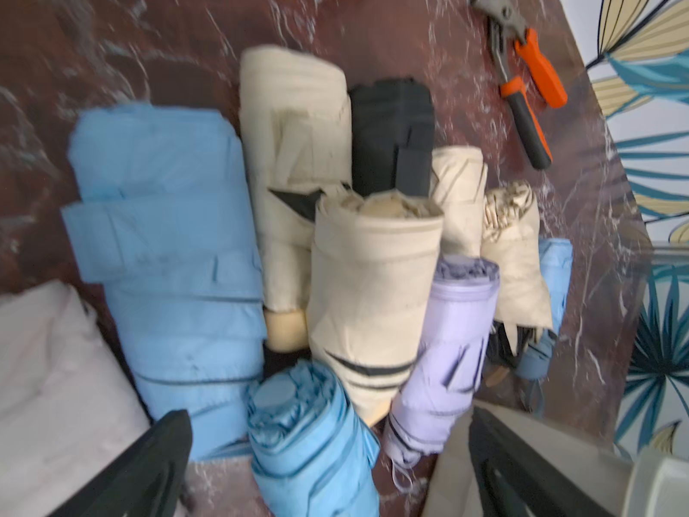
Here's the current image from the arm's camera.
Which one is more in the foreground, point (x=78, y=365) or point (x=82, y=295)? point (x=78, y=365)
how far away is point (x=65, y=297) from the camera in this shot
Answer in m. Just the number. 0.110
i need the depth for point (x=602, y=480)
Answer in m. Just the number. 0.203
By how much does the camera's distance to point (x=664, y=147) exceed its distance to point (x=304, y=216)? Answer in m. Just the number. 0.389
depth from camera for point (x=355, y=237)
Answer in m. Just the number. 0.124
From point (x=664, y=147), how far is point (x=78, y=365)? Answer in m. Just the number. 0.835
